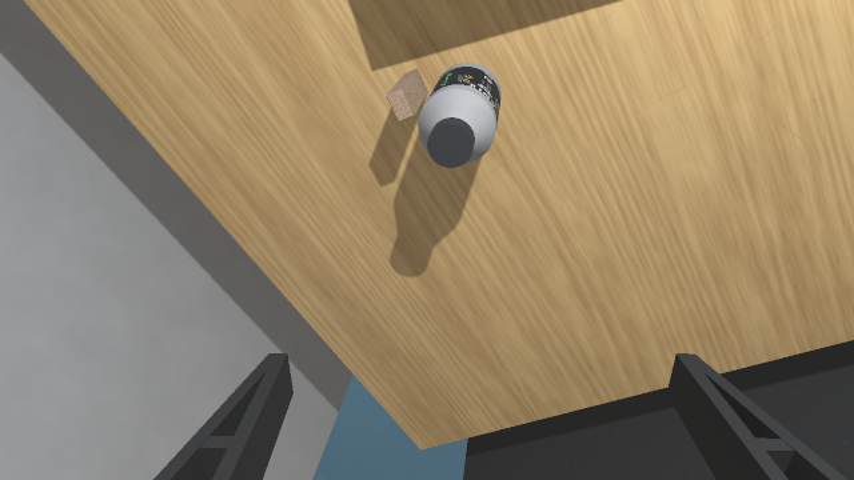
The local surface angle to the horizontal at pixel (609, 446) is 90°.
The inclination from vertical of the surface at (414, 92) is 0°.
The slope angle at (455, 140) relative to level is 0°.
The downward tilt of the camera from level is 57°.
